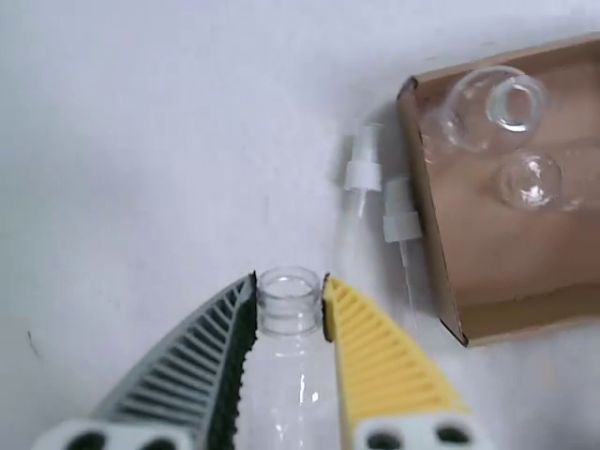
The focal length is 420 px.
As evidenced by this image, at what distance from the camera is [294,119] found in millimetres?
281

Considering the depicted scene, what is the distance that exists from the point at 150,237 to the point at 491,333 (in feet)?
0.724

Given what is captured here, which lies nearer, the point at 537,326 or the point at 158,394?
the point at 158,394

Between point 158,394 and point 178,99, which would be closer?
point 158,394

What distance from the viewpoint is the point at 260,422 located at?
287 millimetres

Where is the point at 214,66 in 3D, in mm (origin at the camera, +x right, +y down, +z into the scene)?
(-58, -106, 281)

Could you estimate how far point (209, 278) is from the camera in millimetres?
285

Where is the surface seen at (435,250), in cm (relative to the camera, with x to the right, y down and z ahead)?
(7.9, 1.5, 25.0)

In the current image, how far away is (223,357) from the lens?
97 mm

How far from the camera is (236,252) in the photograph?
0.284 meters

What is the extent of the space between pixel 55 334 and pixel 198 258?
0.363 feet

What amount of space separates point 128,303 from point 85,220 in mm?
63

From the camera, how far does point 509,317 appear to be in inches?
10.00

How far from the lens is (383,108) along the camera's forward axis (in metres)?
0.279

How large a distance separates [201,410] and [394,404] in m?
0.039

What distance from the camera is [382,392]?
0.090 meters
